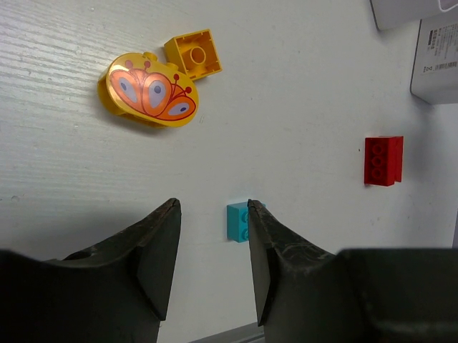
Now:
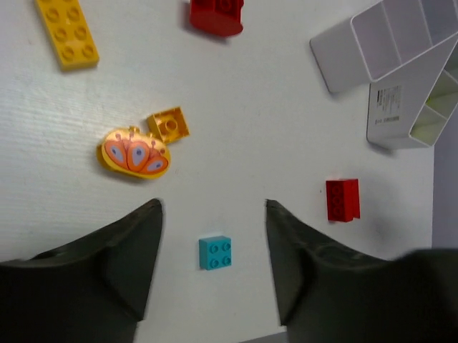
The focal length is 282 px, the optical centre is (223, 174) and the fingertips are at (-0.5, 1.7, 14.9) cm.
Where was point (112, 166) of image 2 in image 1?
[122, 107]
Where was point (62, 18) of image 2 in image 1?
out of view
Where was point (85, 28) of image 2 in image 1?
out of view
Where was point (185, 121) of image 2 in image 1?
[216, 50]
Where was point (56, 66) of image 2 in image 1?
out of view
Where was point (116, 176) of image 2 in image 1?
[126, 123]
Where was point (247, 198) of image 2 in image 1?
[281, 156]
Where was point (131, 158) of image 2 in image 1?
[147, 97]
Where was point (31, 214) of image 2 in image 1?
[13, 173]
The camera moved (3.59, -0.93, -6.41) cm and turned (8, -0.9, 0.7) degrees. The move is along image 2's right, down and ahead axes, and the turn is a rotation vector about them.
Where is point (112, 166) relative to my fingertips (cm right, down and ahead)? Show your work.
Same point in image 1: (122, 107)
Lens distortion: small
With the camera's turn undone = (122, 107) rotated by (-8, 0.9, -0.7) degrees = (129, 149)
Shift in x = 129 − 112 = 17 px
Pixels from centre = 129 − 223 = -94 px
Depth = (focal length × move right − pixels from centre × move ahead) ÷ shift = (282 × 3.59 − (-94) × (-6.41)) ÷ 17 = (1012.38 − 602.54) ÷ 17 = 409.84 ÷ 17 = 24.1 cm
Right of the camera = (x − centre x) × depth ÷ focal length = (112 − 223) × 24.1 ÷ 282 = -9.5 cm
Down from the camera = (y − centre y) × depth ÷ focal length = (166 − 174) × 24.1 ÷ 282 = -0.7 cm
Offset = (right, down, depth) − fingertips = (-9.5, -0.7, 24.1) − (-0.5, 1.7, 14.9) = (-9.0, -2.4, 9.2) cm
Between the fingers? no
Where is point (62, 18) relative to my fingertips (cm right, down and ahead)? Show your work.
Same point in image 1: out of view, so can't triangulate
Depth ≈ 23.2 cm
Right of the camera ≈ -13.5 cm
Down from the camera ≈ -13.1 cm
Offset = (right, down, depth) − fingertips = (-13.5, -13.1, 23.2) − (-0.5, 1.7, 14.9) = (-13.0, -14.8, 8.3) cm
Between the fingers? no
